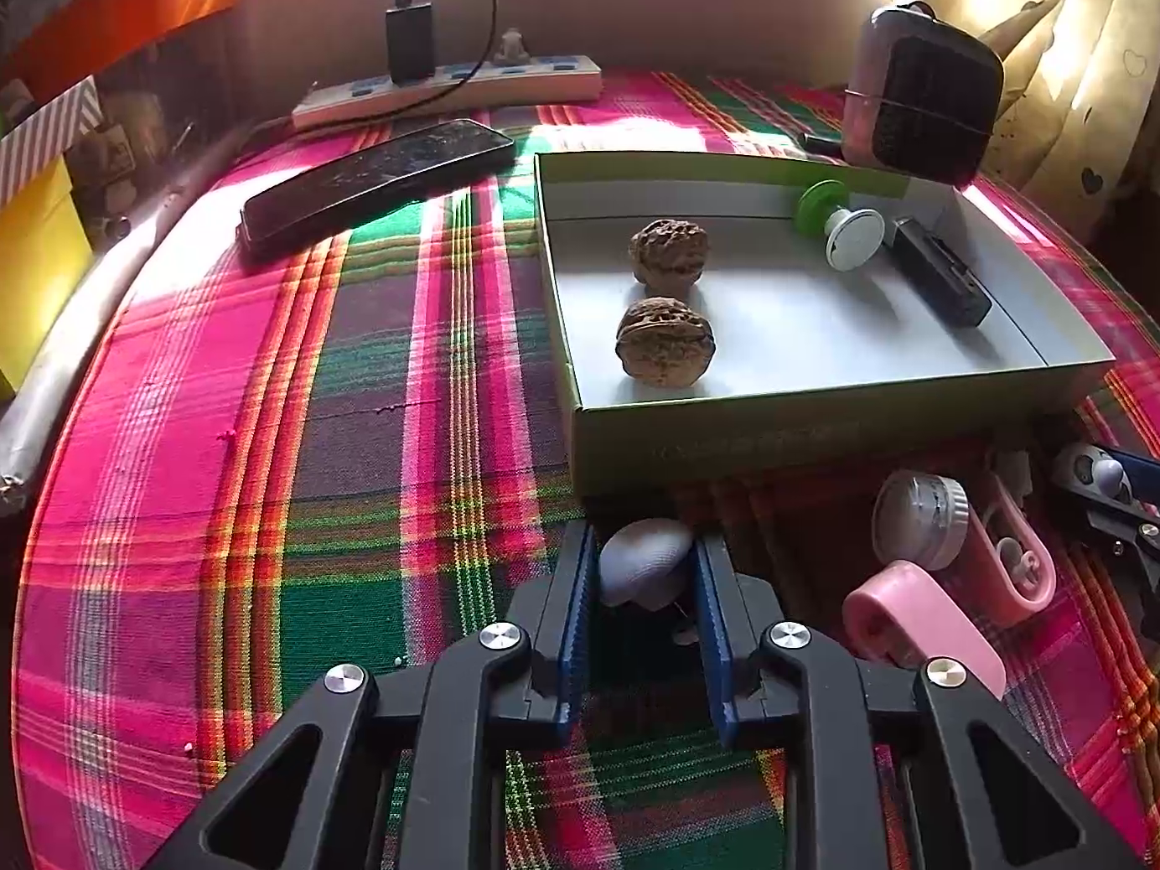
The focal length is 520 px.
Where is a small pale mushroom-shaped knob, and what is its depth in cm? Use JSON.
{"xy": [645, 561], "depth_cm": 10.6}
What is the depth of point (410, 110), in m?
0.32
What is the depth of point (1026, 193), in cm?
60.7
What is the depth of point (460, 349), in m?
0.17
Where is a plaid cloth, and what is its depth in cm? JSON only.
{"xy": [331, 442], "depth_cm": 14.0}
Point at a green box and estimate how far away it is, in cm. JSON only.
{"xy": [809, 437], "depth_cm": 13.5}
